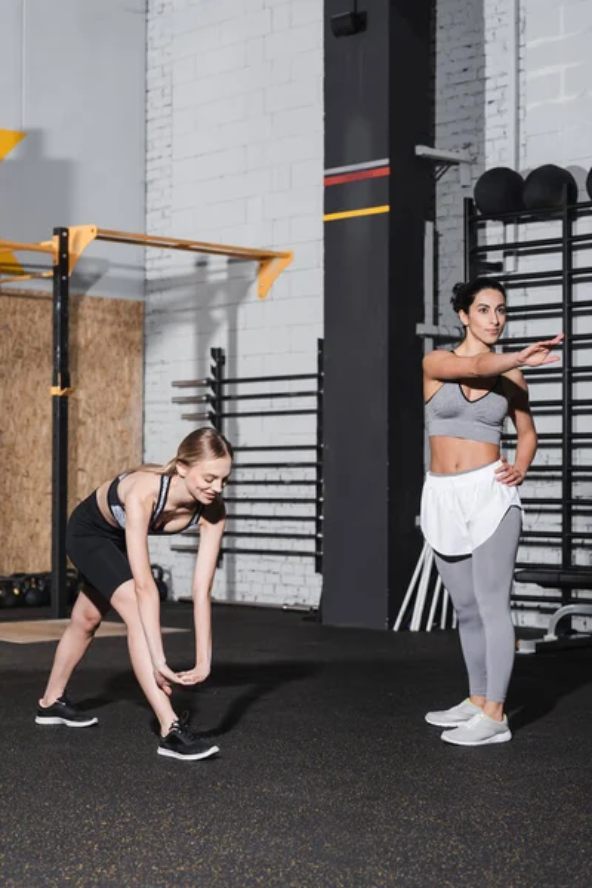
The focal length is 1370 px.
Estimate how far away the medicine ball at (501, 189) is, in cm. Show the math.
Opposite edges: (473, 192), (522, 192)
True span ≈ 27.2 cm
Span in pixels = 522 − 473 = 49 px
Distance = focal length × true span ÷ span in pixels = 1370 × 27.2 ÷ 49 = 760.5 cm
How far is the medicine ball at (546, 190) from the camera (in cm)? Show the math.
Opposite edges: (523, 188), (577, 188)
True span ≈ 29.5 cm
Span in pixels = 577 − 523 = 54 px
Distance = focal length × true span ÷ span in pixels = 1370 × 29.5 ÷ 54 = 748.4 cm
